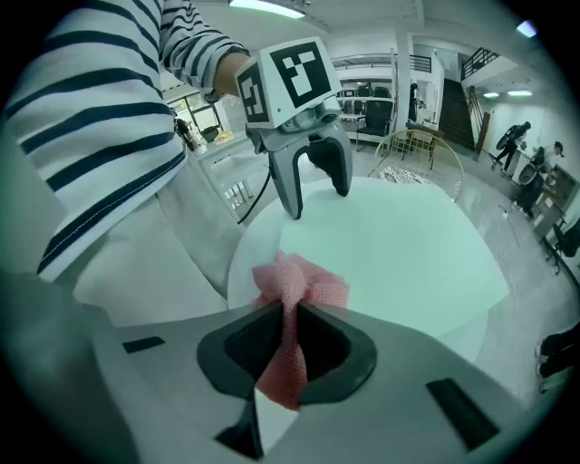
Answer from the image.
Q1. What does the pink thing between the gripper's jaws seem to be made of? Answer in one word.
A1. Fabric

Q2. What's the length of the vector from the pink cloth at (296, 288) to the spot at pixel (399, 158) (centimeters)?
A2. About 294.0 centimeters apart.

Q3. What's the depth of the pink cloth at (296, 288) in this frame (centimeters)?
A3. 11.2 centimeters from the camera.

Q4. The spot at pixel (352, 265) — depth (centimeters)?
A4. I'd say 13.7 centimeters.

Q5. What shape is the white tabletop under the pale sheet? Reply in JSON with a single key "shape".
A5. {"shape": "round"}

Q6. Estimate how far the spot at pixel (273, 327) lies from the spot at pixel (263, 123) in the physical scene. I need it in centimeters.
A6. About 16.3 centimeters, straight-line.

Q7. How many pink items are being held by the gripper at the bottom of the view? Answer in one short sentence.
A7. The gripper is holding one pink item.

